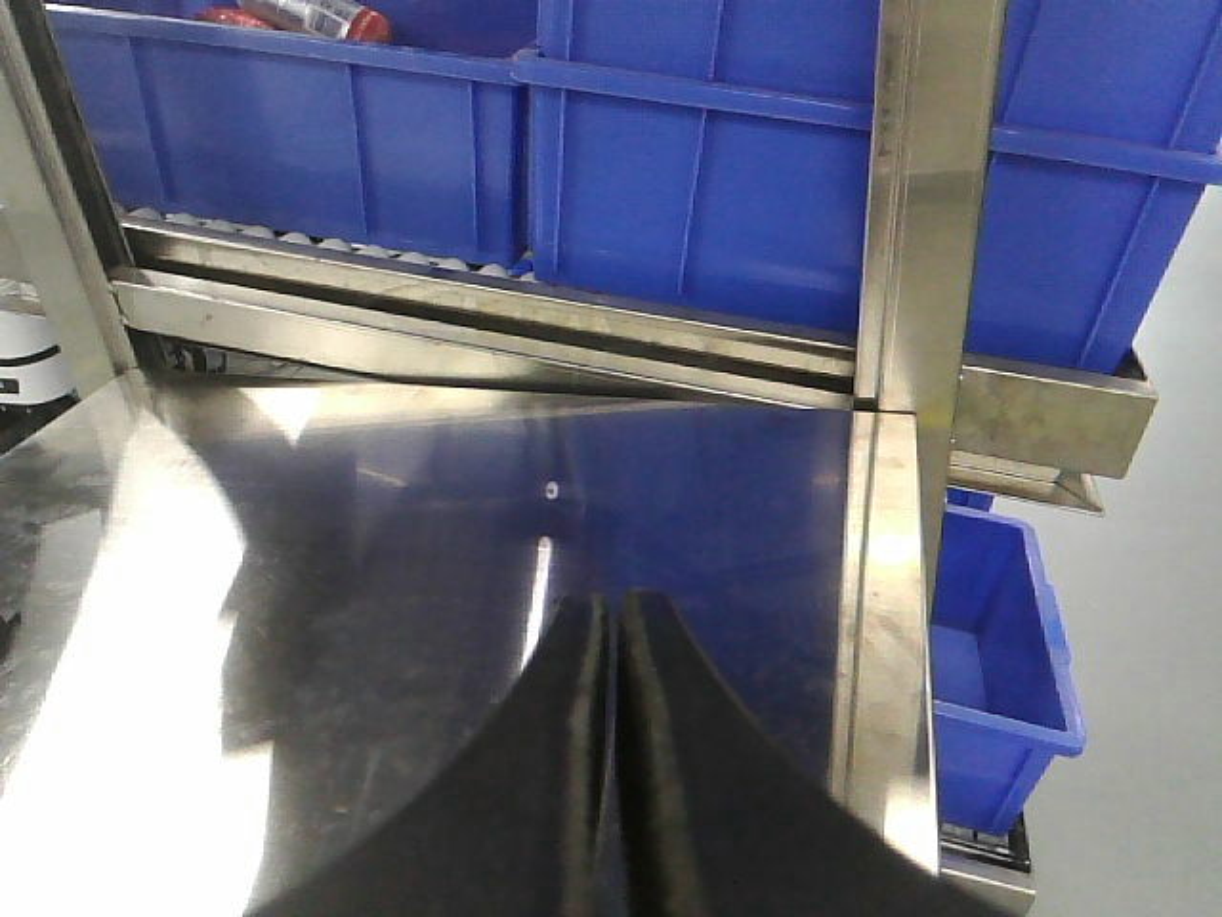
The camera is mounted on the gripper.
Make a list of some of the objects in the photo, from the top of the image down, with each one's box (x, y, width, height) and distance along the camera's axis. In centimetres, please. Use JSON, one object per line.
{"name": "blue plastic bin", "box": [516, 0, 706, 373], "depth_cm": 66.2}
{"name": "blue plastic bin", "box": [52, 6, 473, 258], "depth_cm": 76.3}
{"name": "blue plastic bin", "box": [932, 508, 153, 325], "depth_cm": 109.9}

